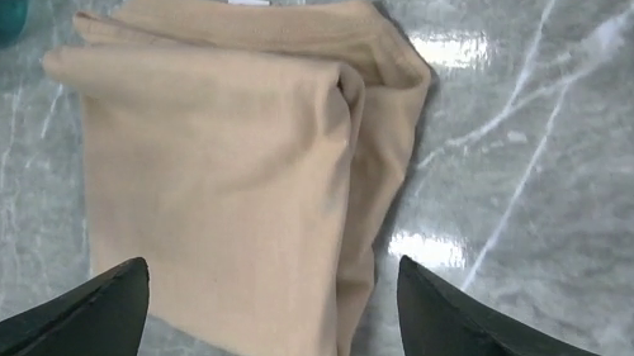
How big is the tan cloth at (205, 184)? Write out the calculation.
True size ≈ 23.6 cm
Edges: (166, 320), (257, 6)
Size in the image = sqrt((257 - 166)^2 + (320 - 6)^2) = 327 px
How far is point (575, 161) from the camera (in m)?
0.231
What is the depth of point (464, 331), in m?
0.090
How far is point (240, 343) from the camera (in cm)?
33.9
